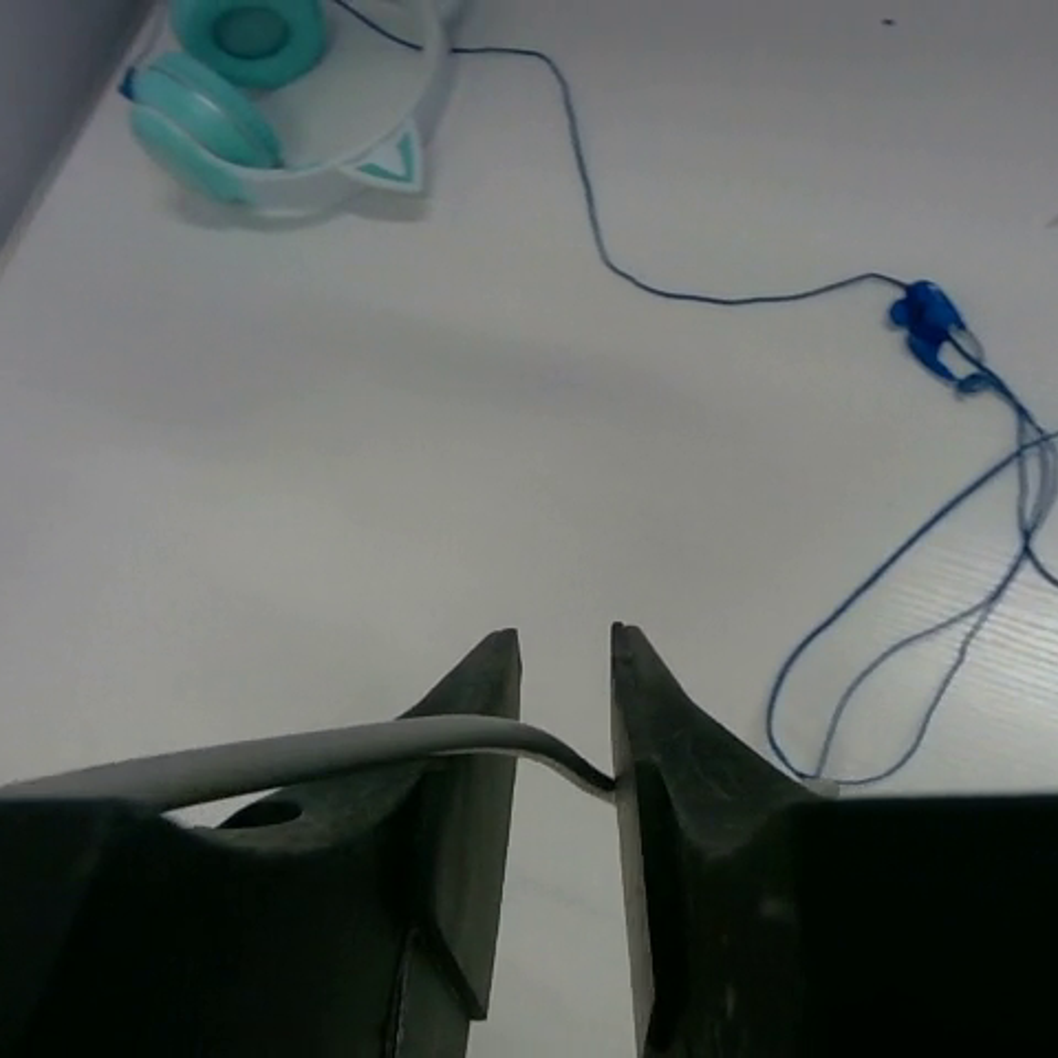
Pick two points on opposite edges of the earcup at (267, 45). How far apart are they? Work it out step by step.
Actual size ≈ 8.5 cm
Endpoints: (181, 45), (325, 45)
Apparent size = 325 - 181 = 144 px
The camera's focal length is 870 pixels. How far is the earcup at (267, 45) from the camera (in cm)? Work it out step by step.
Depth = focal length · actual size / apparent size = 870 · 8.5 / 144 = 51.4 cm
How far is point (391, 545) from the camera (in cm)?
43.0
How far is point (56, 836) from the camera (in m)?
0.03
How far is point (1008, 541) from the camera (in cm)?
34.2
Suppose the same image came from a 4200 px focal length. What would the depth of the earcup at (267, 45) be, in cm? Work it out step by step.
Depth = focal length · actual size / apparent size = 4200 · 8.5 / 144 = 247.9 cm
